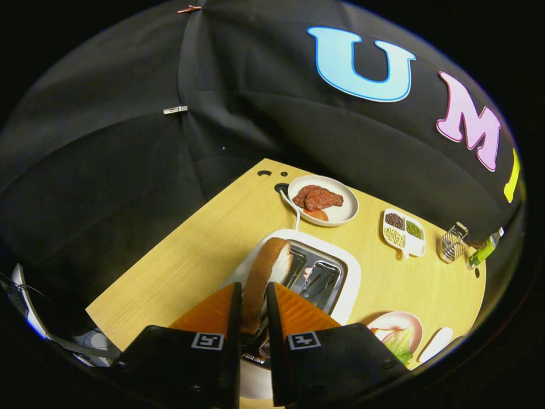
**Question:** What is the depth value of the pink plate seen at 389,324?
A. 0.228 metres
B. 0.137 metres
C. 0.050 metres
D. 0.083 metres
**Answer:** A

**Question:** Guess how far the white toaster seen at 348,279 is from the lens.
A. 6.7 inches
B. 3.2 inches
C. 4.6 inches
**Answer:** A

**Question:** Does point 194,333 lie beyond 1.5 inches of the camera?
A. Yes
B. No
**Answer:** A

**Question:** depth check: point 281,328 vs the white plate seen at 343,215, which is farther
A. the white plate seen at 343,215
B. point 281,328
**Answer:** A

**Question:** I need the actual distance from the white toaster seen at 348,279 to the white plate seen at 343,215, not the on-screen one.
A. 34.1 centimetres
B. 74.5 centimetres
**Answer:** A

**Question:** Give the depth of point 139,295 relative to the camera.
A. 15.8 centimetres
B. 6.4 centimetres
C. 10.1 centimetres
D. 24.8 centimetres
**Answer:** D

